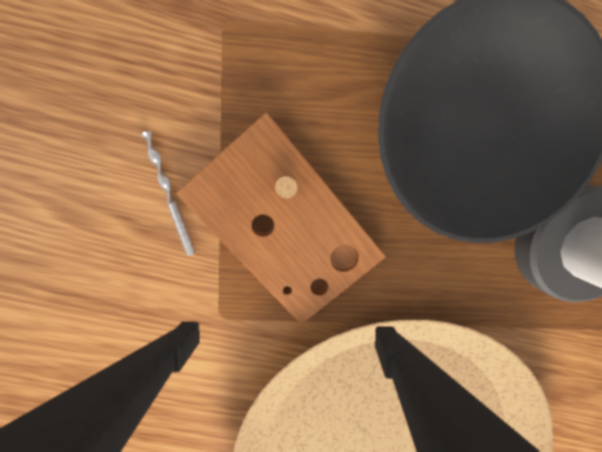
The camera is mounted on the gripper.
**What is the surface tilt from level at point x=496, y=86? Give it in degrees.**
0

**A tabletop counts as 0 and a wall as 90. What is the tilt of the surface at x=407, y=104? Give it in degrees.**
33

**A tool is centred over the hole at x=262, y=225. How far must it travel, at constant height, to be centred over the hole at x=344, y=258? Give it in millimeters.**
64

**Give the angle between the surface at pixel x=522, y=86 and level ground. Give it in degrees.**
28

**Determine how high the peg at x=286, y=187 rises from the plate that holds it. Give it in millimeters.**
7

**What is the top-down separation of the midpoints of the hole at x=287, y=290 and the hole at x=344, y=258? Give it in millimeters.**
48

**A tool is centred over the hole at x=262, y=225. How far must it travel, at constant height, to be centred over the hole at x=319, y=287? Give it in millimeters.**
62

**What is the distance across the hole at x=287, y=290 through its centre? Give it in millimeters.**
7

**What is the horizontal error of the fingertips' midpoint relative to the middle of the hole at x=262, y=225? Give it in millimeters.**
17

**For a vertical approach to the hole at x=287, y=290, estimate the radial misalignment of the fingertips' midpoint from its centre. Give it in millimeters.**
39

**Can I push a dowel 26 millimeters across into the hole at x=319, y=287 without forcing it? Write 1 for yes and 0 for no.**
0

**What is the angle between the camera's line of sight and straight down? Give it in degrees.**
14

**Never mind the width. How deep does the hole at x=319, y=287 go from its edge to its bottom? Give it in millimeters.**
12

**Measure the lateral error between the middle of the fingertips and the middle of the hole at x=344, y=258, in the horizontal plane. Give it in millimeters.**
47

